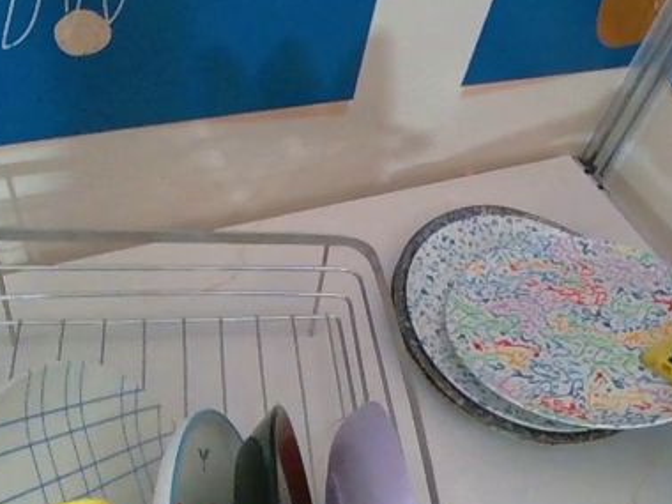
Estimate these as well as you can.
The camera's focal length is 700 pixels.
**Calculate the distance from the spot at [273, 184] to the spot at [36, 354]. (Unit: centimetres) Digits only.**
26.1

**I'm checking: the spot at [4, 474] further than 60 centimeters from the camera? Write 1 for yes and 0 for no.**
0

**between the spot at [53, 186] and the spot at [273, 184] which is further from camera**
spot at [273, 184]

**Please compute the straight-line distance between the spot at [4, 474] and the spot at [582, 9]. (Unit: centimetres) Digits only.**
64.9

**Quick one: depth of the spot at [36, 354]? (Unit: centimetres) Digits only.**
55.1

